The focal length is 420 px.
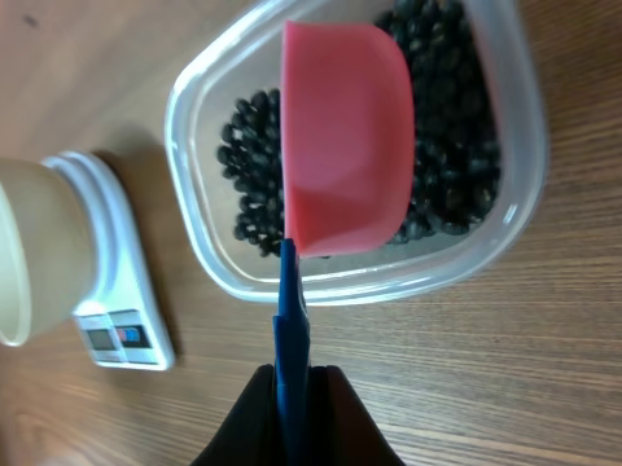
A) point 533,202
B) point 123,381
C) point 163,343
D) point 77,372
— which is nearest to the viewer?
point 533,202

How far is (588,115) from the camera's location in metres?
0.16

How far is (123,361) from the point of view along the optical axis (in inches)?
16.52

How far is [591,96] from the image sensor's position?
163 mm

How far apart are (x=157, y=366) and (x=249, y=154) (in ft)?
0.86

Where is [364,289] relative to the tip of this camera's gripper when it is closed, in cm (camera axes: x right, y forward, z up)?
(2.2, 6.3, 1.4)

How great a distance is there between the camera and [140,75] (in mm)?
339

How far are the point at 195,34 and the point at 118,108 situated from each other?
4.83 inches

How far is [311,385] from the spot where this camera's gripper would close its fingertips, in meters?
0.01

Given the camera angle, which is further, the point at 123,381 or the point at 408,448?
the point at 123,381

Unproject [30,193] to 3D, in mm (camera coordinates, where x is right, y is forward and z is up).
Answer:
(-215, 315, 30)

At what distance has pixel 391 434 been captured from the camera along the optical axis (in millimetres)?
252

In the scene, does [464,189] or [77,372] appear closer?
[464,189]

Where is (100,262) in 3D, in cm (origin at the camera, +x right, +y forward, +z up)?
(-18.3, 36.1, -2.5)

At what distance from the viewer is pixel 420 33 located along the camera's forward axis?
15.5cm

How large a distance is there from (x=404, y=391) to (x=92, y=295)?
289 millimetres

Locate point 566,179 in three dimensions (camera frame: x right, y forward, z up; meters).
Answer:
(0.104, 0.173, 0.022)

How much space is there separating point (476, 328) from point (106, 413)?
1.618 feet

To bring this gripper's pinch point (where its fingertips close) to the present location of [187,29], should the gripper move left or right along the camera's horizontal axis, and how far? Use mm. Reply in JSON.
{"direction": "left", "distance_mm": 86}

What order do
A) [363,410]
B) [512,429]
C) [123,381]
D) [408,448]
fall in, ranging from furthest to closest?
[123,381], [408,448], [512,429], [363,410]

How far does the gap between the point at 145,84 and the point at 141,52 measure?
25 millimetres

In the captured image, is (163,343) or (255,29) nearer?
(255,29)

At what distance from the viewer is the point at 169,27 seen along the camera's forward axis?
12.06 inches

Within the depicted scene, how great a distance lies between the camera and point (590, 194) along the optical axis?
16.9 centimetres

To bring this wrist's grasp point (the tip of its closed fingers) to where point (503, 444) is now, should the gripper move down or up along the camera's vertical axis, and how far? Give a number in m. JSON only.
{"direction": "down", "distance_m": 0.071}

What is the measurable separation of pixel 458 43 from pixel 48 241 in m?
0.31

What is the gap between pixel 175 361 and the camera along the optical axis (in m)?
0.39
